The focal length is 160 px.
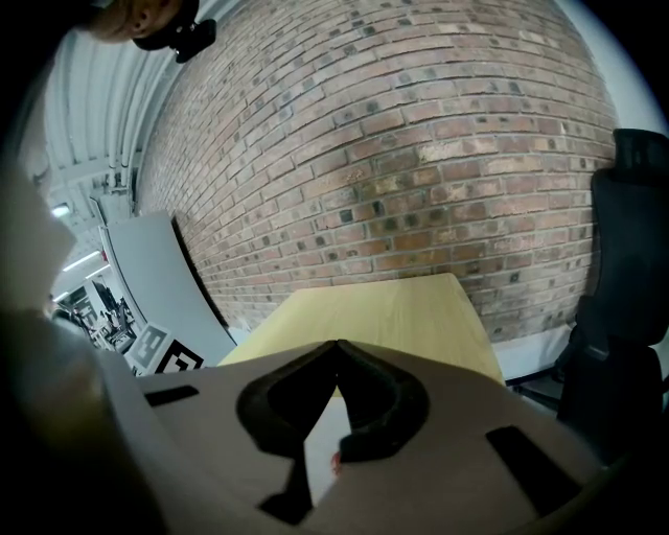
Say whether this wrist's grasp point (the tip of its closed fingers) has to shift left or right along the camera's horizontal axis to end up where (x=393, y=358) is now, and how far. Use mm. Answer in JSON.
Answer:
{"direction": "right", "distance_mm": 39}

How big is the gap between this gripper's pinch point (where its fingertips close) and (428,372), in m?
0.069

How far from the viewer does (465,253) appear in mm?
402

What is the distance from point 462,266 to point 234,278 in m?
1.133

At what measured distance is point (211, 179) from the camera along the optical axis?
2.089 ft

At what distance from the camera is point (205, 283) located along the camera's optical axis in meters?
1.110

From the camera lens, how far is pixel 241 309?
100.6 centimetres

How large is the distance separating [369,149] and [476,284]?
54.5 centimetres

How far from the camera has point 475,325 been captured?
23.4cm

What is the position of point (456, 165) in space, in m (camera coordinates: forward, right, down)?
(0.323, 0.325, -0.263)

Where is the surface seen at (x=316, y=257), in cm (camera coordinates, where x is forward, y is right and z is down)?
(60.0, -7.5, -2.0)

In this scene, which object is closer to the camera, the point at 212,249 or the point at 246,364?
the point at 246,364

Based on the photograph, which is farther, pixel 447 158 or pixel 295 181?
pixel 295 181

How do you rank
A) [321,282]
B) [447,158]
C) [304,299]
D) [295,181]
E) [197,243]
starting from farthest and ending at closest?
[197,243]
[321,282]
[304,299]
[295,181]
[447,158]

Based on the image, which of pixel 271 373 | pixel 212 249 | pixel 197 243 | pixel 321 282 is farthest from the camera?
pixel 197 243

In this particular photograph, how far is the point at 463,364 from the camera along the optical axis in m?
0.182

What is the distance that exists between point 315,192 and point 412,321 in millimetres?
470

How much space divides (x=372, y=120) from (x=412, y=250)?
0.402 m

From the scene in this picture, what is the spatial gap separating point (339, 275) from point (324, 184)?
0.327 m

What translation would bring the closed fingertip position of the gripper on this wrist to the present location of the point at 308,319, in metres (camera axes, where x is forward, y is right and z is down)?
(0.346, -0.074, 0.117)

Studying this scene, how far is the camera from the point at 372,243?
501 millimetres

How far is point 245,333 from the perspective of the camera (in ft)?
3.796

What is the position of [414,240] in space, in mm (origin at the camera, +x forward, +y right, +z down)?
(449, 240, -67)

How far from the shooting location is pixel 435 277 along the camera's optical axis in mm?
440

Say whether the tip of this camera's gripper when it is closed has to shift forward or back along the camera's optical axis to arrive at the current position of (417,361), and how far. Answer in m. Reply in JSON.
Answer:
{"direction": "back", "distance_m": 0.035}

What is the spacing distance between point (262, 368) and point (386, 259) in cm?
48.8
